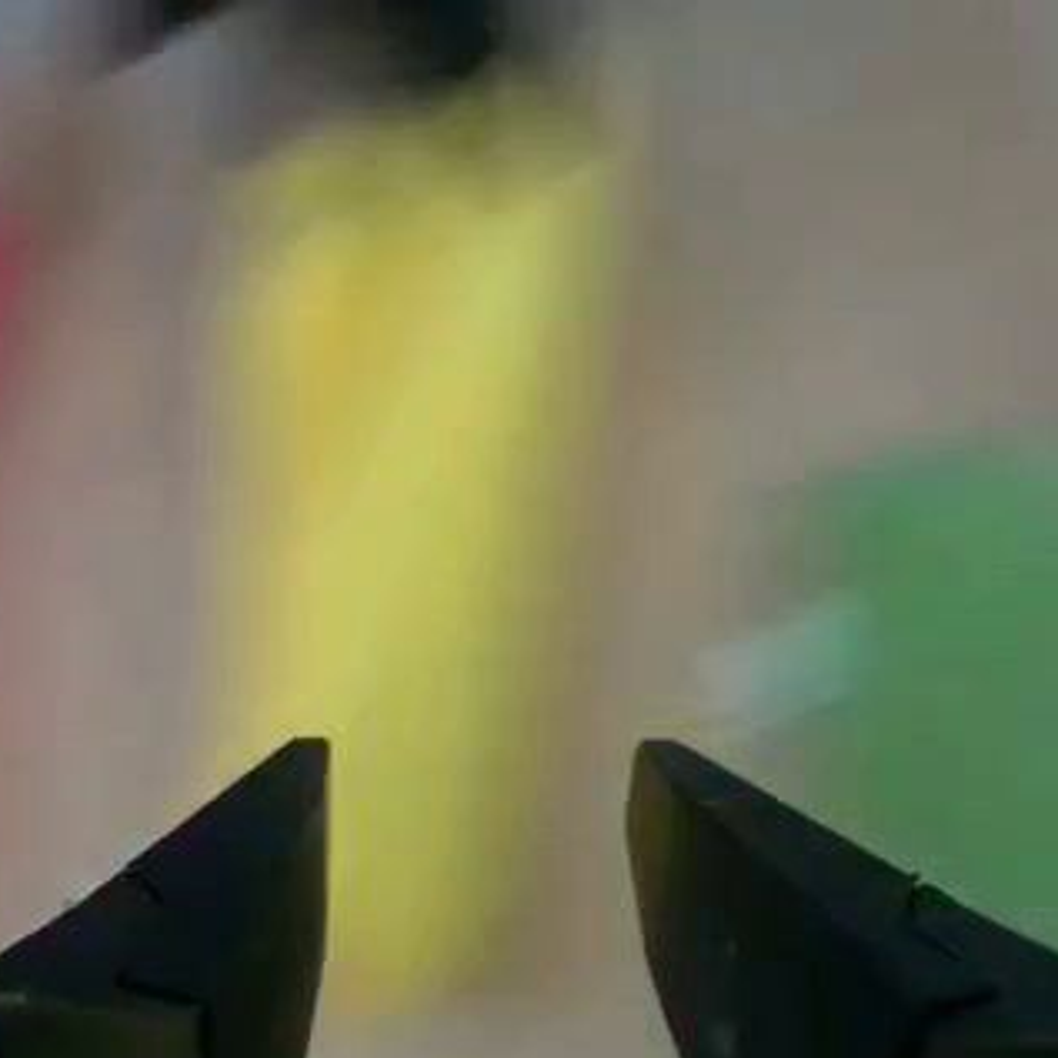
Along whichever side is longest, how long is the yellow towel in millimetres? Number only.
221
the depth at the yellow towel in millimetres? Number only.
268
